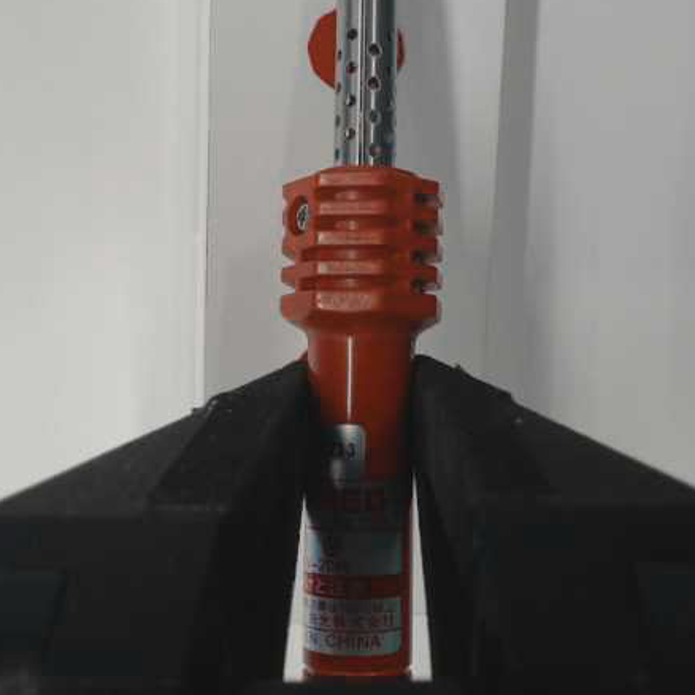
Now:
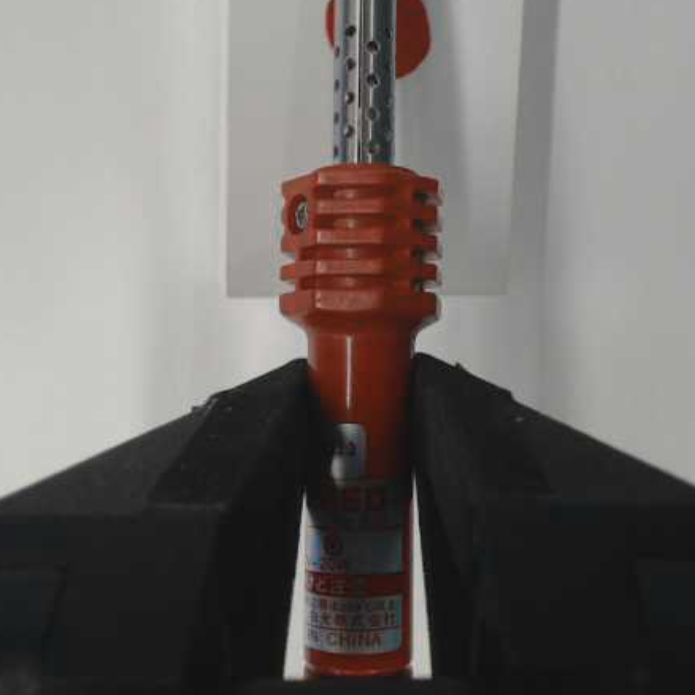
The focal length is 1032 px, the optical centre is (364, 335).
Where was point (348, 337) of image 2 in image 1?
moved
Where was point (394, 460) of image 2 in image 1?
moved
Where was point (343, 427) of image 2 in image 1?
moved
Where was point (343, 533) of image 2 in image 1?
moved
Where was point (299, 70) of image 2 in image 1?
hidden
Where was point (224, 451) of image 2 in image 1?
on the gripper
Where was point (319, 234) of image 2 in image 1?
moved
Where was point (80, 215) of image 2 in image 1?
hidden
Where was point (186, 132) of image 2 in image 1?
hidden
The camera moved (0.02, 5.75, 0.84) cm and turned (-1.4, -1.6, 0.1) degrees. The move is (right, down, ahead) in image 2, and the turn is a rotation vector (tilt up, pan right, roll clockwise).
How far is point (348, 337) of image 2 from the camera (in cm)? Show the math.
In image 1: it moved, so can't triangulate
Estimated depth ≈ 15.0 cm
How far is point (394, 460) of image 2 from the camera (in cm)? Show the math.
In image 1: it moved, so can't triangulate
Estimated depth ≈ 15.1 cm
